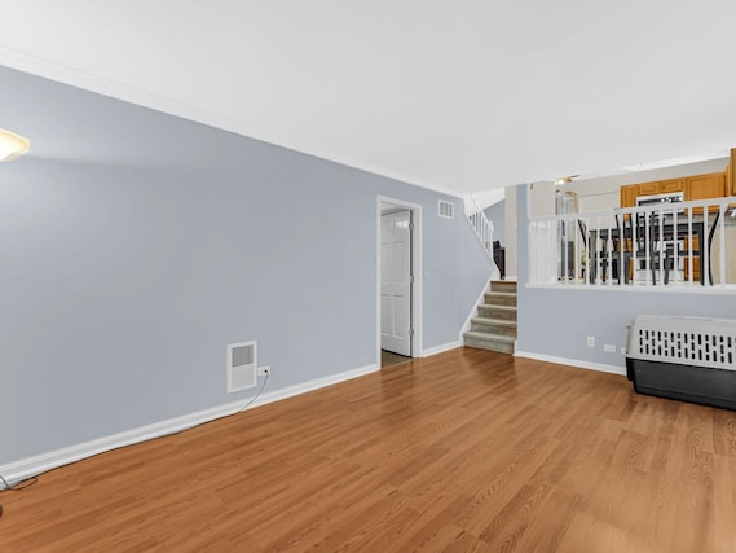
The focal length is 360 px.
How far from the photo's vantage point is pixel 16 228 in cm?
218

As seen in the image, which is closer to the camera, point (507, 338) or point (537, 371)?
point (537, 371)

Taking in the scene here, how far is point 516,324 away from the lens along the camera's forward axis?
5.18m

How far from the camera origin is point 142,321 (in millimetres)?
2609

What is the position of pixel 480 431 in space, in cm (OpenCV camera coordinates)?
(84, 116, 264)

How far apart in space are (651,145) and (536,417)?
2846 millimetres

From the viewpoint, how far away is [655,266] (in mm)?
3805

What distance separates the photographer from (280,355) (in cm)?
337

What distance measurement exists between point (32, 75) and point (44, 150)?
448mm

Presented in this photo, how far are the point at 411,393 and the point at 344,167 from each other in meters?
2.48

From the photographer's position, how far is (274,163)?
11.0 feet

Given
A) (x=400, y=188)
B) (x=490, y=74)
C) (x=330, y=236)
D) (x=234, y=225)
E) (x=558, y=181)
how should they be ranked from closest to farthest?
(x=490, y=74), (x=234, y=225), (x=330, y=236), (x=400, y=188), (x=558, y=181)

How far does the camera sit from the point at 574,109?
105 inches

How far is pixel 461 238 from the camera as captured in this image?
5.68m

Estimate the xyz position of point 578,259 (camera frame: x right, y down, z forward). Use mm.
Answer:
(2846, -229, 4714)

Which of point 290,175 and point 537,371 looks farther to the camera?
point 537,371

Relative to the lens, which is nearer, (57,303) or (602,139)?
(57,303)

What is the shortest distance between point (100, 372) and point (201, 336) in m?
0.66

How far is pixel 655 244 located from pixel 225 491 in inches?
176

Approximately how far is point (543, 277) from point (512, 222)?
13.1ft

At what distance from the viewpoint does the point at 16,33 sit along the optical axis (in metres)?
1.97

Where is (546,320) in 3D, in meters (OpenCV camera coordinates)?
(2.37, 0.58, 4.65)

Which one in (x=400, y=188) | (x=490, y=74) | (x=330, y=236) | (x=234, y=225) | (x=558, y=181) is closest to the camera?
(x=490, y=74)
